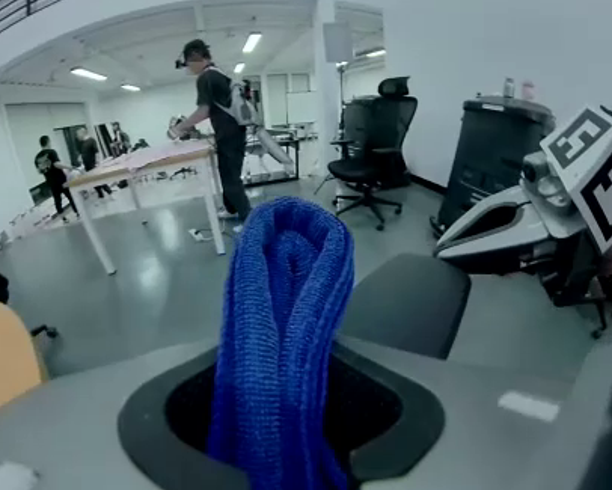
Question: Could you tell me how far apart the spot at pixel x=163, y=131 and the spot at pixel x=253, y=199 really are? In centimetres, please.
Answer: 452.2 centimetres

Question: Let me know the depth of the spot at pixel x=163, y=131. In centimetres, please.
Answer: 477.6 centimetres

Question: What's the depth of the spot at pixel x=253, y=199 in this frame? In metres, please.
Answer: 2.514 metres

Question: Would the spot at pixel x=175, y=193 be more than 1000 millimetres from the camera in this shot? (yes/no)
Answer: Yes

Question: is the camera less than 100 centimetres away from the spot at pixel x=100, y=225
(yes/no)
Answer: No

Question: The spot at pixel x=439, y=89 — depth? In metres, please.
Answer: 1.987 metres

